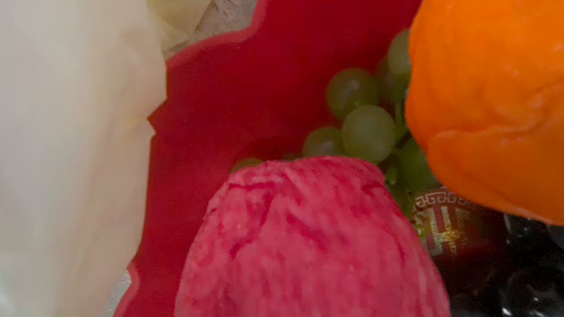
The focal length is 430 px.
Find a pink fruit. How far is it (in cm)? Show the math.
Pixel: (315, 312)
Edges: (174, 310), (450, 310)
Apparent size = 450 - 174 = 276 px
Physical size: about 6.0 cm
Depth = focal length * physical size / apparent size = 430 * 6.0 / 276 = 9.3 cm
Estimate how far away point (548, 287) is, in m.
0.130
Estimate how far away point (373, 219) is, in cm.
9.5
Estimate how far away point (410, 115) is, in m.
0.109
